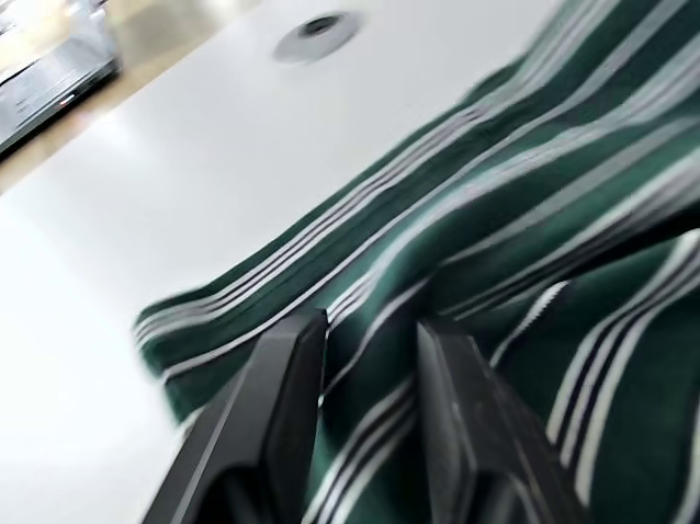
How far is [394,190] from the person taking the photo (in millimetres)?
115

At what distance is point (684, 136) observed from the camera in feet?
0.25

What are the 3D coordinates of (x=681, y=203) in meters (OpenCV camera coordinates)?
(0.074, -0.013, 0.072)

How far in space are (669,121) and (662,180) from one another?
0.02 m

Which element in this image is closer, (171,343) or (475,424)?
(475,424)

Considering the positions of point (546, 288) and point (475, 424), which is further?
point (546, 288)

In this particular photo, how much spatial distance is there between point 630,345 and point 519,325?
0.02 m

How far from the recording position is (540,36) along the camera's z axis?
0.372 feet

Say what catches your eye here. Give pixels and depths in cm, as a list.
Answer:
- cloth [460,283]: 8.8 cm

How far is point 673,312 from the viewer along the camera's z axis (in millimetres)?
68

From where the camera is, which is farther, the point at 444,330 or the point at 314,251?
the point at 314,251

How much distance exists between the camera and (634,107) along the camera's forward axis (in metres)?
0.09

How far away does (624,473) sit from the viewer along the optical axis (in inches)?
2.17

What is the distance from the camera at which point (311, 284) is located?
108mm

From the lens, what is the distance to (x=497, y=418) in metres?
0.05

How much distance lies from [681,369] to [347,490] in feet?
0.24

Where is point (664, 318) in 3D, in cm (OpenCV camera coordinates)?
(6.7, 1.2, 6.8)

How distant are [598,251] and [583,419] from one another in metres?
0.04
